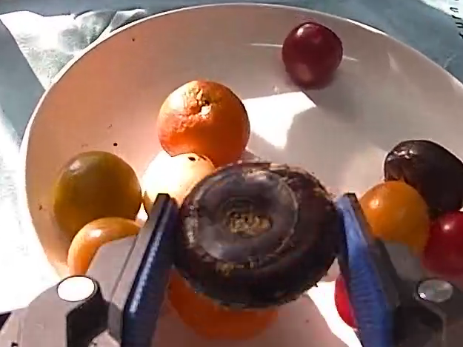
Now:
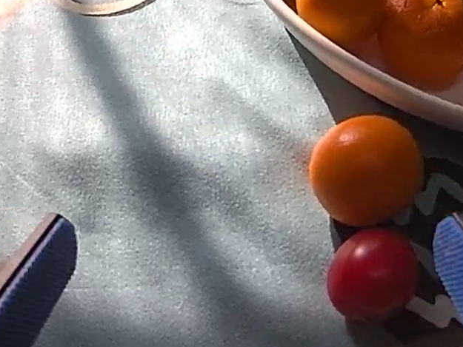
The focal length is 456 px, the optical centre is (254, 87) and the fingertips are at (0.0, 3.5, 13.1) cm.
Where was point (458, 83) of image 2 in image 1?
[272, 324]
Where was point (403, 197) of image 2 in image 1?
out of view
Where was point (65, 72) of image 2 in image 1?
out of view
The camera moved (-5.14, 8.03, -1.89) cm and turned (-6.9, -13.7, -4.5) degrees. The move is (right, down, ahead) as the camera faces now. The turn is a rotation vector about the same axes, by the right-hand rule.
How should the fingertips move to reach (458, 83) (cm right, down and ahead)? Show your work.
Same point in image 1: (272, 324)
Lens distortion: too large to triangulate
Depth ~ 19.4 cm
Right of the camera ~ 9.4 cm
Down from the camera ~ -0.2 cm
From the fingertips = (right, down, depth) - fingertips = (9.4, -0.2, 19.4) - (0.0, 3.5, 13.1) = (9.4, -3.7, 6.3) cm
Between the fingers? no
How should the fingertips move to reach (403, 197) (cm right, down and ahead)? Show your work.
Same point in image 1: out of view, so can't triangulate
Depth ~ 14.4 cm
Right of the camera ~ 5.0 cm
Down from the camera ~ 3.7 cm
From the fingertips = (right, down, depth) - fingertips = (5.0, 3.7, 14.4) - (0.0, 3.5, 13.1) = (5.0, 0.2, 1.3) cm
Between the fingers? no
